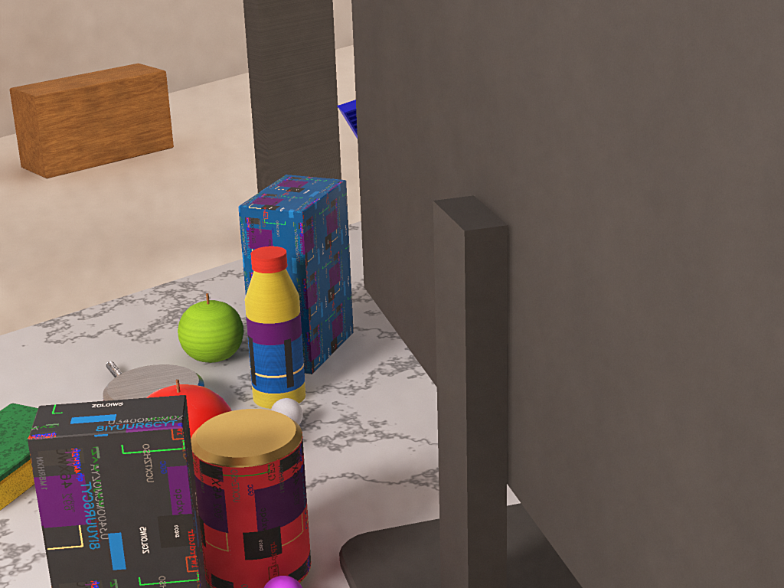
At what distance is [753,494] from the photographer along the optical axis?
478mm

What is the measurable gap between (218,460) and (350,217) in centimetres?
259.4

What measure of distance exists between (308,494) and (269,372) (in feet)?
0.50

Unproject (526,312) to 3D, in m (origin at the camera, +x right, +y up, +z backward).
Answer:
(0.073, -0.010, -0.688)

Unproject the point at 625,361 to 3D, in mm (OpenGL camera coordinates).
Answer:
(105, -31, -572)

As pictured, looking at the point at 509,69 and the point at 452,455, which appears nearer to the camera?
the point at 509,69

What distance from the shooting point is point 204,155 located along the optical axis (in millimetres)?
3964

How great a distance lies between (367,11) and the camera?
36.32 inches

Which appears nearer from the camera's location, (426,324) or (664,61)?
(664,61)

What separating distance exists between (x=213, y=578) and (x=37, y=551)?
0.488 feet

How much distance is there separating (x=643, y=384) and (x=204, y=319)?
2.192 feet

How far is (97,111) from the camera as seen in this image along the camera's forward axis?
3839mm

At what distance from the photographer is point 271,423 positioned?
2.783ft

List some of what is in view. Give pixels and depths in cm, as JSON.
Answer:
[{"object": "box", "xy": [310, 254], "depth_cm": 112.8}, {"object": "can", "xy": [251, 498], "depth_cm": 81.6}]

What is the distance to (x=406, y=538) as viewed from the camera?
2.937 ft

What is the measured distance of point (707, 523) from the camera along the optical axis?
51.7 centimetres

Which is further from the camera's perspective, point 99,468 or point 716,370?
point 99,468

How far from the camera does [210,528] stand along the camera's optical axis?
835 millimetres
